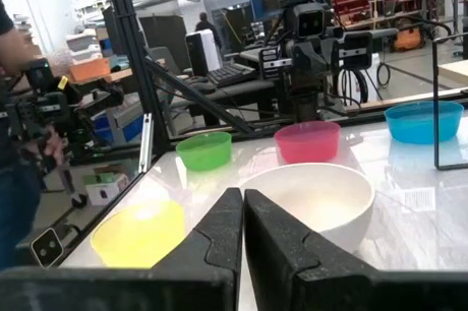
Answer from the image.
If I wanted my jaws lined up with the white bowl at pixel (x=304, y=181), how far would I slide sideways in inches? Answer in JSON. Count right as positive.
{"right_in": 4.3}
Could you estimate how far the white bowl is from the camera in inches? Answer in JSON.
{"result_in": 16.9}
